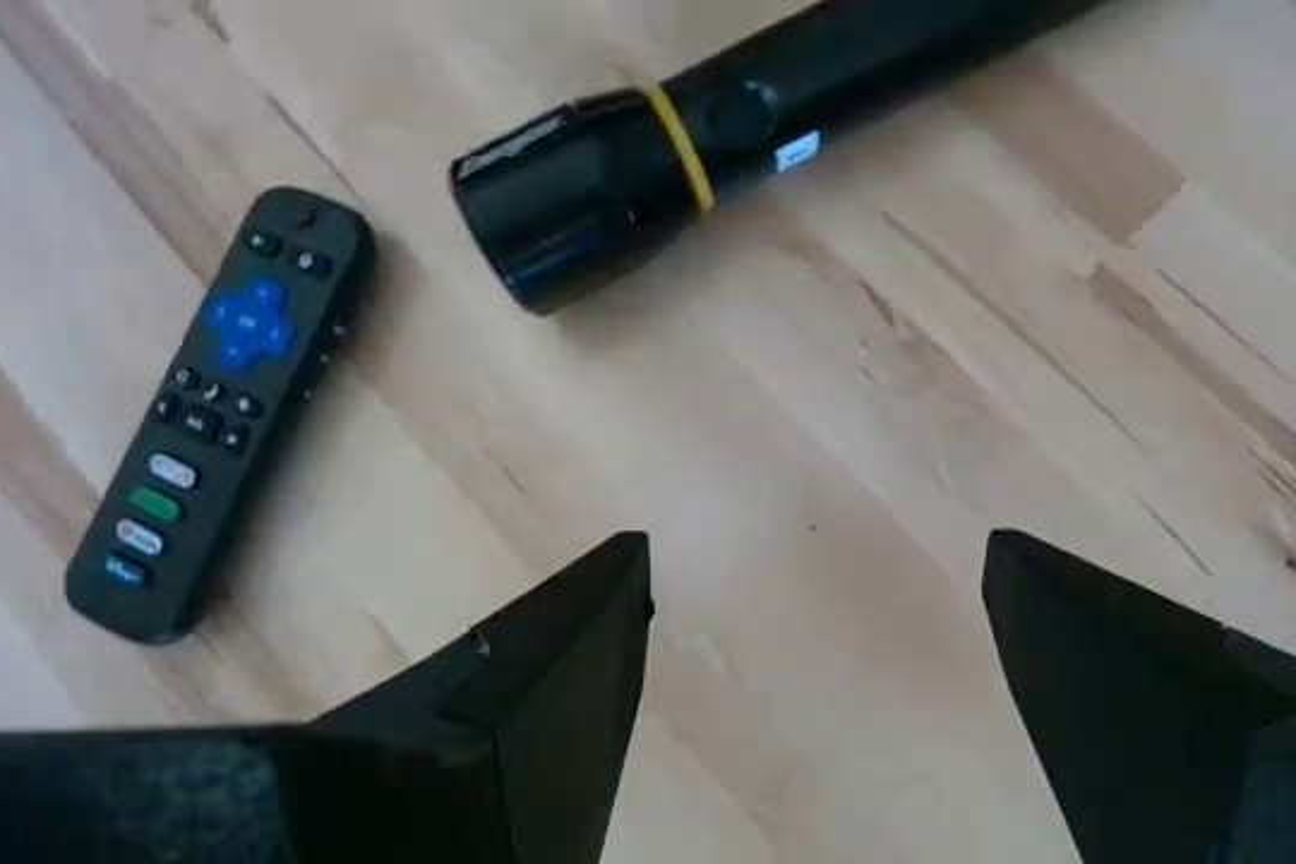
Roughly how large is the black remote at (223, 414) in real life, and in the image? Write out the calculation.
Actual span ~ 13.7 cm
Edges: (113, 629), (333, 202)
Apparent span = sqrt((333 - 113)**2 + (629 - 202)**2) = 480 px
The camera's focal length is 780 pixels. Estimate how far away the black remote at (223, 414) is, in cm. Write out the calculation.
Depth = focal length * actual span / apparent span = 780 * 13.7 / 480 = 22.3 cm
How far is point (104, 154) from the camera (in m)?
0.26
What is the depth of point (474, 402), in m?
0.24
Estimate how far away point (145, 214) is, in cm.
25.9
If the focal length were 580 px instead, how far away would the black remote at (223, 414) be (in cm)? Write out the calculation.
Depth = focal length * actual span / apparent span = 580 * 13.7 / 480 = 16.6 cm
